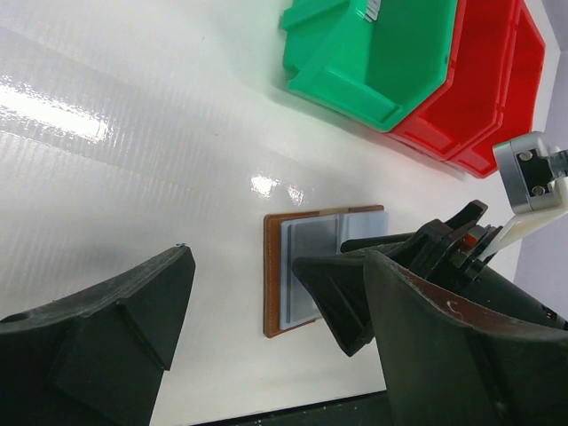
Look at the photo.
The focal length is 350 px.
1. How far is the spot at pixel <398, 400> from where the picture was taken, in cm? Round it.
Depth: 10 centimeters.
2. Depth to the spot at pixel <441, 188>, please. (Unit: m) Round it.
About 0.46 meters from the camera.
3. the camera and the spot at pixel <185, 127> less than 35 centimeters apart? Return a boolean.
True
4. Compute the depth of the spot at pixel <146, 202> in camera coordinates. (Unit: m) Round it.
0.22 meters from the camera.
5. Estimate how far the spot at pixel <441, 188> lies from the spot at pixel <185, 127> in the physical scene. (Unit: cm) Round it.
Roughly 36 centimeters.
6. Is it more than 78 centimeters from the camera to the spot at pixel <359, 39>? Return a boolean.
False
